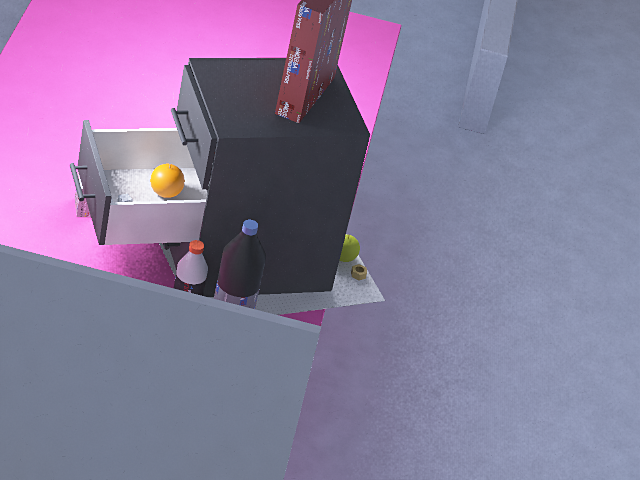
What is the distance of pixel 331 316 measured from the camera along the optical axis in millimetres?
5156

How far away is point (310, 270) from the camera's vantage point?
4.148 meters

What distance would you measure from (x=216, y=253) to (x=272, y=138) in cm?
31.1

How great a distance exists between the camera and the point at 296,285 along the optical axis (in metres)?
4.166

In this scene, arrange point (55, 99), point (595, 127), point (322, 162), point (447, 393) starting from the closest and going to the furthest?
point (322, 162), point (55, 99), point (447, 393), point (595, 127)

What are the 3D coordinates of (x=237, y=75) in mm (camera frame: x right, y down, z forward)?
(-172, -344, 4021)

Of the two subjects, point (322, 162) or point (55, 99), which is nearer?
point (322, 162)

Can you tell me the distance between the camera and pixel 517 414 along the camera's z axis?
4992 mm

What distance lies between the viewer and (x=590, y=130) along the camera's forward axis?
607.1 centimetres

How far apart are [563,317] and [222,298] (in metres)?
1.665

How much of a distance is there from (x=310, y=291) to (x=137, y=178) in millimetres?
448

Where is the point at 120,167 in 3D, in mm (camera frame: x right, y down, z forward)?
(-431, -157, 4154)

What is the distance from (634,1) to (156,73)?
8.386 ft

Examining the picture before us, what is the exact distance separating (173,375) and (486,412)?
1732 mm

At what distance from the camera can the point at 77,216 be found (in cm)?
424.4

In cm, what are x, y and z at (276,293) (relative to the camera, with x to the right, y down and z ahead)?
(-9.4, 11.6, 416.6)

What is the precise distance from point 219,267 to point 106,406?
0.665 m

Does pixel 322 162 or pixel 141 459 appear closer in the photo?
pixel 141 459

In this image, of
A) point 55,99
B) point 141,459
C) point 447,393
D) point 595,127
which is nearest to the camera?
point 141,459

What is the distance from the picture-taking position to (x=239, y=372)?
3370 millimetres

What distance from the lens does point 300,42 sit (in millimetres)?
3818

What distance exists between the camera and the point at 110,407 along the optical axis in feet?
11.403

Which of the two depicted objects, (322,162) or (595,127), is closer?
(322,162)
